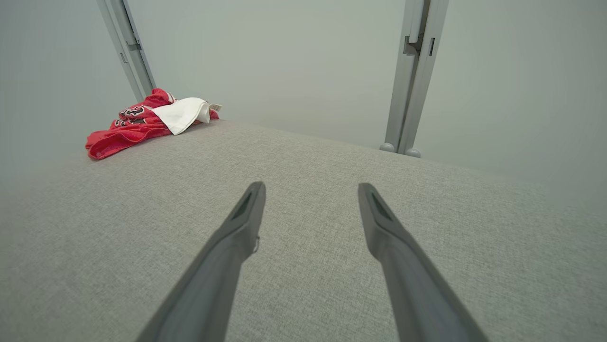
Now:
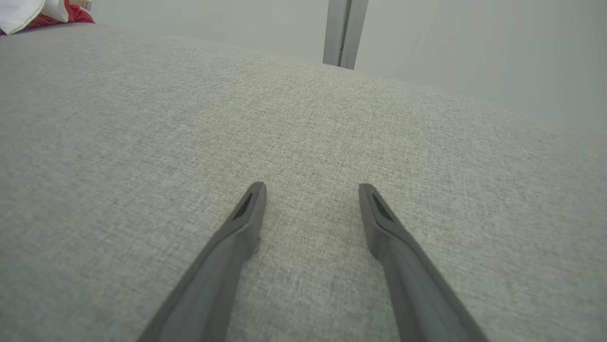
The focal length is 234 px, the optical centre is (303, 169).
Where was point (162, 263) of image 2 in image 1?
[362, 318]
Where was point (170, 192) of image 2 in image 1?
[349, 273]
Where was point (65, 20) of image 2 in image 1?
[208, 121]
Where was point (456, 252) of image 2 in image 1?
[534, 322]
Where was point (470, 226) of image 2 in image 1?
[541, 305]
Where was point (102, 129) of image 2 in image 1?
[287, 225]
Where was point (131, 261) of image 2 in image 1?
[345, 315]
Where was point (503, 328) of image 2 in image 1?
out of view
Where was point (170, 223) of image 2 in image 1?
[357, 293]
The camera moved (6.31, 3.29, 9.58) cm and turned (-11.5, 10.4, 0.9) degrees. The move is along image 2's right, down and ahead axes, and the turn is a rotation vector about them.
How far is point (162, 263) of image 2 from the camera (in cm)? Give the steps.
In image 1: (362, 318)
Lens distortion: small
Corrected for the turn = (362, 318) rotated by (11.5, -10.4, -0.9) degrees = (316, 255)
Parallax in x = 316 - 162 = 154 px
Pixels from centre = 316 - 303 = 13 px
Depth = (focal length * move right - pixels from centre * move ahead) / parallax = (234 * 6.31 - 13 * 9.58) / 154 = (1476.54 - 124.54) / 154 = 1352 / 154 = 8.8 cm
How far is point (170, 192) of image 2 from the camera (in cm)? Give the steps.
In image 1: (349, 273)
Lens distortion: small
Corrected for the turn = (349, 273) rotated by (11.5, -10.4, -0.9) degrees = (305, 219)
Parallax in x = 305 - 170 = 135 px
Pixels from centre = 305 - 303 = 2 px
Depth = (focal length * move right - pixels from centre * move ahead) / parallax = (234 * 6.31 - 2 * 9.58) / 135 = (1476.54 - 19.16) / 135 = 1457.38 / 135 = 10.8 cm
